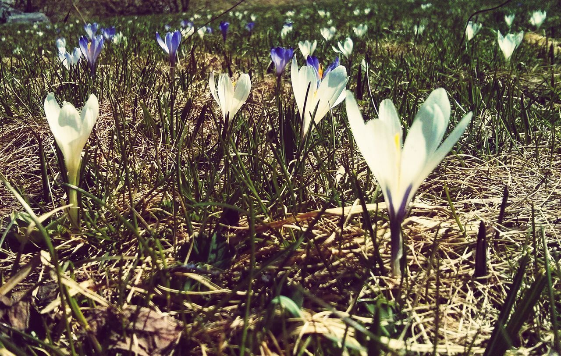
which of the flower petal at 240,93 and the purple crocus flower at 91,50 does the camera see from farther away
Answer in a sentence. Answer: The purple crocus flower is the more distant one.
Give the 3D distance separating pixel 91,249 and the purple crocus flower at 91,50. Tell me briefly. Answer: 30.3 centimetres or so.
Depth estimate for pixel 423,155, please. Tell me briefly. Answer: Roughly 26.6 centimetres from the viewpoint.
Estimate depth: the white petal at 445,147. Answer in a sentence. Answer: It's about 26.1 centimetres away.
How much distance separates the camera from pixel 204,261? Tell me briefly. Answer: Maybe 34.2 centimetres.
